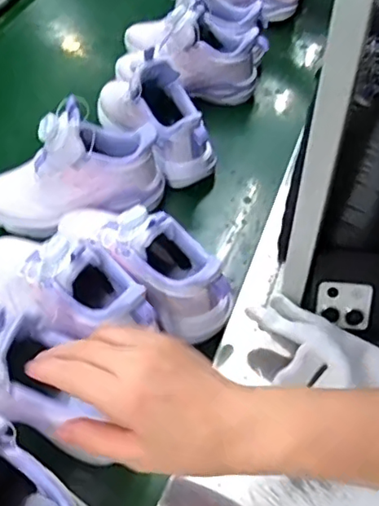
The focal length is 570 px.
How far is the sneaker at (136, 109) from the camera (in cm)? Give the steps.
Edges: (138, 65), (205, 178)
Real size parallel to the image plane ≈ 16.1 cm
Apparent size = √((205 − 138)² + (178 − 65)²) = 131 px
Depth = focal length × real size ÷ apparent size = 570 × 16.1 ÷ 131 = 70.1 cm
